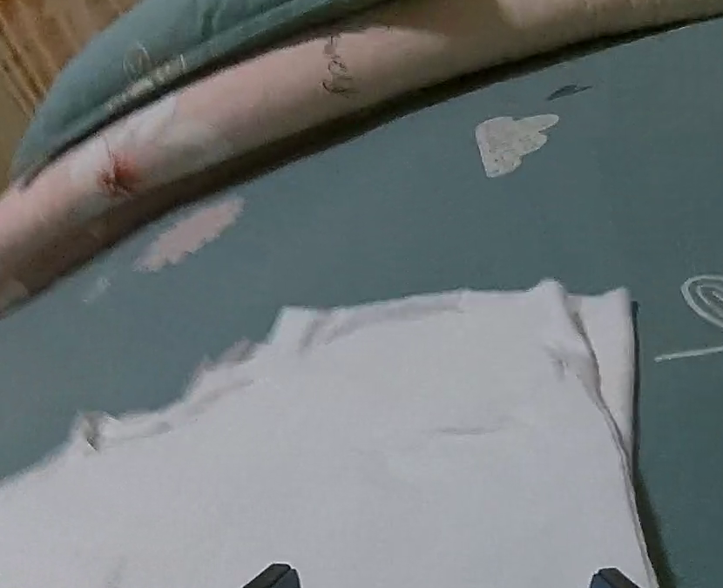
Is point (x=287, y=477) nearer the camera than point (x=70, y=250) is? Yes.
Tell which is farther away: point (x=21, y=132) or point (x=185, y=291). Point (x=21, y=132).
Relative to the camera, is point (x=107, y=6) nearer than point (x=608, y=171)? No.
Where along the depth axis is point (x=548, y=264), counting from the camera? 32.0 cm.
